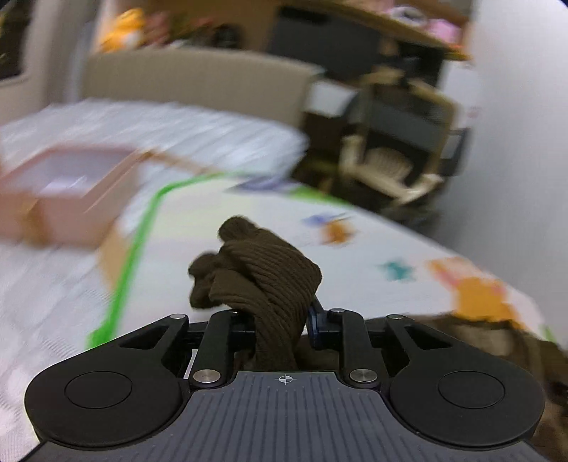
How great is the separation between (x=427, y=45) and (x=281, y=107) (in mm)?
716

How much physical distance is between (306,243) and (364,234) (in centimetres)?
10.2

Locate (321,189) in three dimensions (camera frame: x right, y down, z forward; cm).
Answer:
(21.6, -27.8, 156.3)

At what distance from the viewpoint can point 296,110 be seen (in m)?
1.139

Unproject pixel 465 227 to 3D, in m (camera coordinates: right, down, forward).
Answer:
(0.896, -0.046, 1.095)

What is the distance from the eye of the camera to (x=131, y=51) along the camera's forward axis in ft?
3.344

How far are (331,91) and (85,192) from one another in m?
1.222

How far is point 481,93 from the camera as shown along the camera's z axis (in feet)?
3.288

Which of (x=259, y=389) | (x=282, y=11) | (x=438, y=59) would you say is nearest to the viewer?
(x=259, y=389)

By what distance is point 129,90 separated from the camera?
1113 millimetres

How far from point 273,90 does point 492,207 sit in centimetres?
113.4

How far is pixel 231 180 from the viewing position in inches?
16.22

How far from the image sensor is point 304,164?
1520mm

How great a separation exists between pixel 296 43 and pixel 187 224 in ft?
4.961

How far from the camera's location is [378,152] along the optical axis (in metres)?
1.096

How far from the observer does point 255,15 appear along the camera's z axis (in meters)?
1.277

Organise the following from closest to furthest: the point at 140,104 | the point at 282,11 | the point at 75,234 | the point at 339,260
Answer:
1. the point at 75,234
2. the point at 339,260
3. the point at 140,104
4. the point at 282,11

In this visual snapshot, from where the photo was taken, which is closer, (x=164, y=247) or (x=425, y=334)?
(x=425, y=334)

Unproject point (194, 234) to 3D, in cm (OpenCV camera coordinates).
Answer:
(-9.8, -0.2, 27.6)

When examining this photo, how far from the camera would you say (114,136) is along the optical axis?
0.558 metres

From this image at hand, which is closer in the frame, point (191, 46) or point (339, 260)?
point (339, 260)

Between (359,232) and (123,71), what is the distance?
1.535 meters

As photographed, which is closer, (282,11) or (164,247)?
(164,247)
